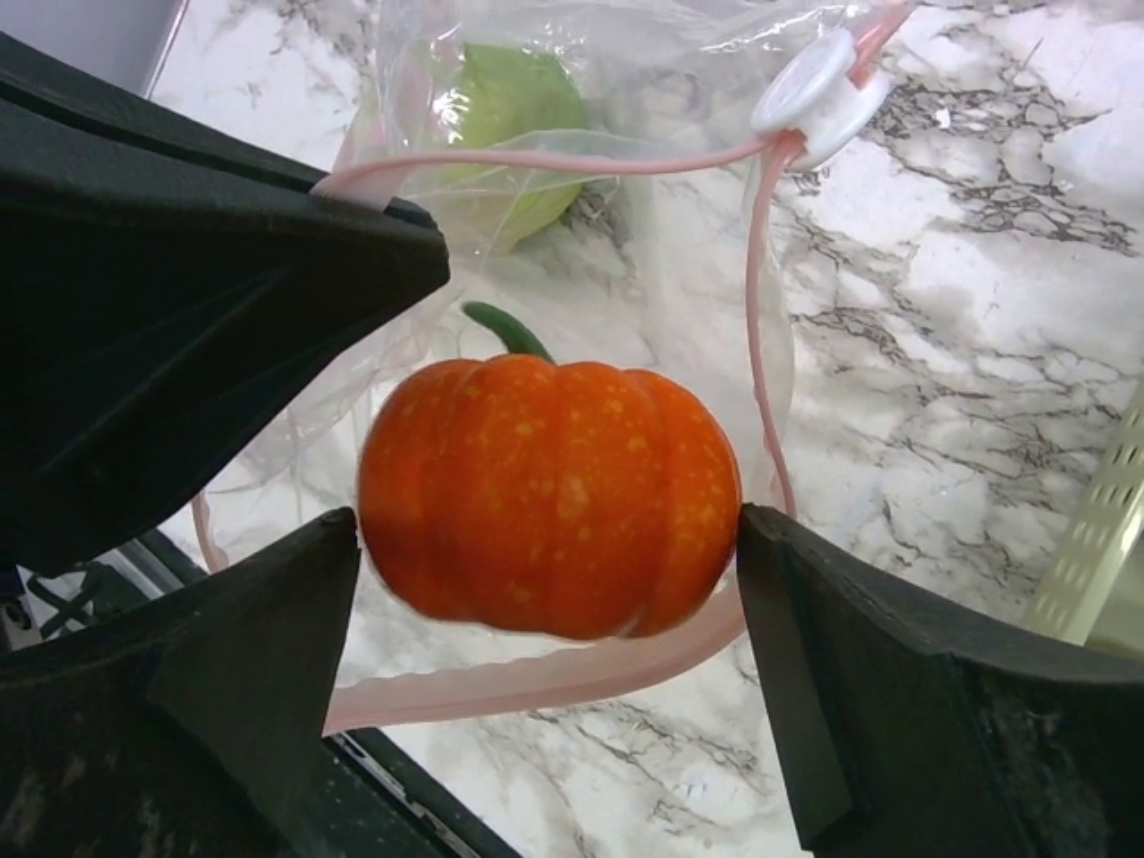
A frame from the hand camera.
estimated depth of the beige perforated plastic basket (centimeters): 20.1
